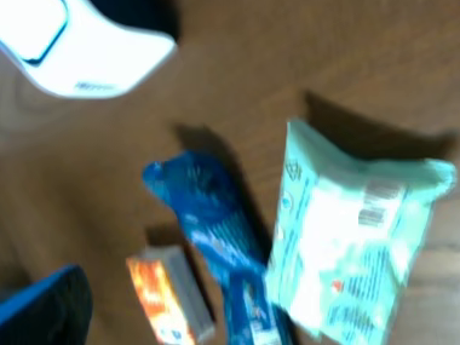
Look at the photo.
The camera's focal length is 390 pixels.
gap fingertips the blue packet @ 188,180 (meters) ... 0.158
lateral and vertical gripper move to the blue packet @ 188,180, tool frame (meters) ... 0.056 to the left; 0.050 down
